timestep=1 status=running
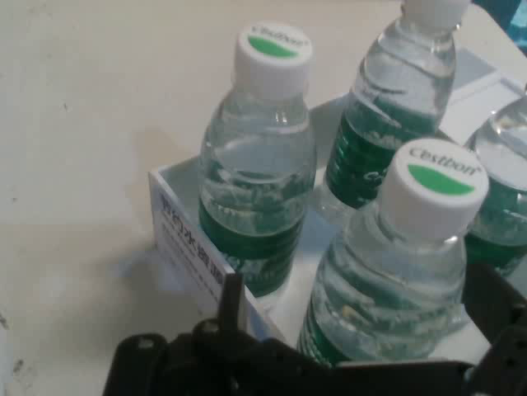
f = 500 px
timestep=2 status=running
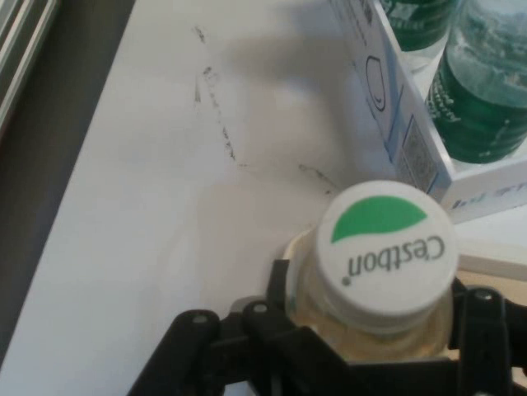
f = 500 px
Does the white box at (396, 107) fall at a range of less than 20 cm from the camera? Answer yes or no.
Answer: No.
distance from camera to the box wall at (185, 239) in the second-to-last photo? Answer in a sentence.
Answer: It's 29.4 cm away.
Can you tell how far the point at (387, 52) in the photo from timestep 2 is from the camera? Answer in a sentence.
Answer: It's 28.7 cm away.
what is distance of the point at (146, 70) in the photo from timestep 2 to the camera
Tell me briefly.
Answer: About 38.8 cm from the camera.
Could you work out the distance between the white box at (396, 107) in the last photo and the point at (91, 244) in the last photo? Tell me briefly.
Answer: Around 21.5 cm.
